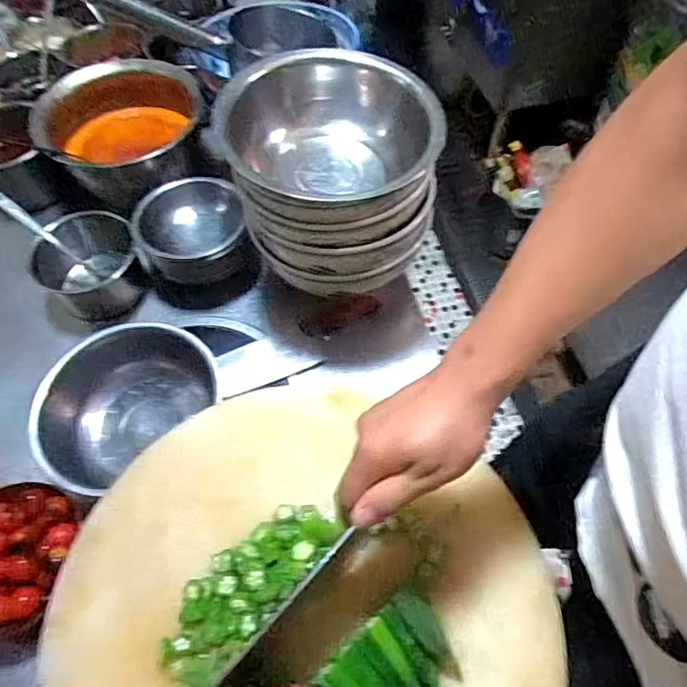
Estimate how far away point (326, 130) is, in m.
0.603
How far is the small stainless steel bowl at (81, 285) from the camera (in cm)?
79.1
